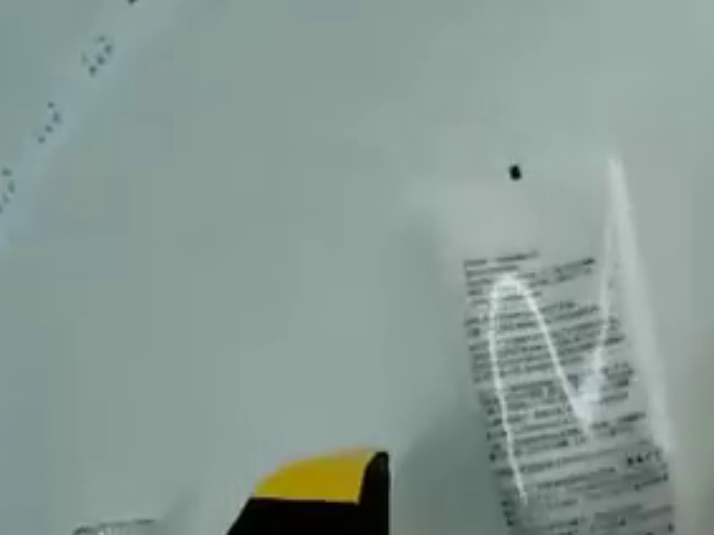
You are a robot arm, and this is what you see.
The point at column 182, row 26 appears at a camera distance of 8.5 inches.
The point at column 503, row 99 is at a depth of 6.2 inches.
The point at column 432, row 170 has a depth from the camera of 6.3 inches.
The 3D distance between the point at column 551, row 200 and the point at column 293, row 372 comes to 3.6 inches.
